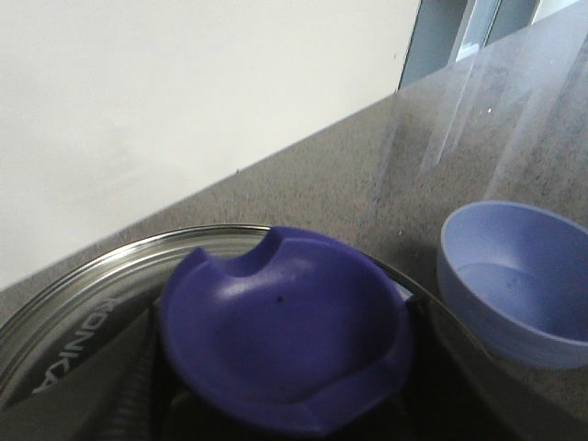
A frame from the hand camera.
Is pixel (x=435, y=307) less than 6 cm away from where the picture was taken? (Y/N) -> N
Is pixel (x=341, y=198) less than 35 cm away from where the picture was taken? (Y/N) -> N
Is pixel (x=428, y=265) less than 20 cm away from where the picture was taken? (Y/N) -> N
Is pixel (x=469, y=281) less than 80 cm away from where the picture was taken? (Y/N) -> Y
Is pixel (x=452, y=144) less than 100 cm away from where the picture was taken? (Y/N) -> Y
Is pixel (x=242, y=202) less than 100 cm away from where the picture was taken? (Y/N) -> Y
